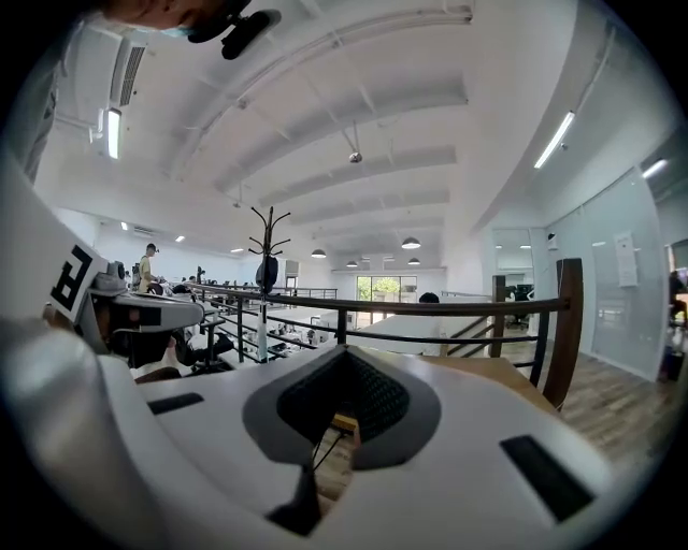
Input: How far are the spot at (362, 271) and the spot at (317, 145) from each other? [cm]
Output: ~505.0 cm
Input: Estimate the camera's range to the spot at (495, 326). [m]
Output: ~1.789 m
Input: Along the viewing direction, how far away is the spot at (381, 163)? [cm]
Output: ~336.5 cm
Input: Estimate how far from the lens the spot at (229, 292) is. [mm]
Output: ~1966 mm
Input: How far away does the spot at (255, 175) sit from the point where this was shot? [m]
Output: ~3.648 m
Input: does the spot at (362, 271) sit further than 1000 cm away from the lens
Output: no
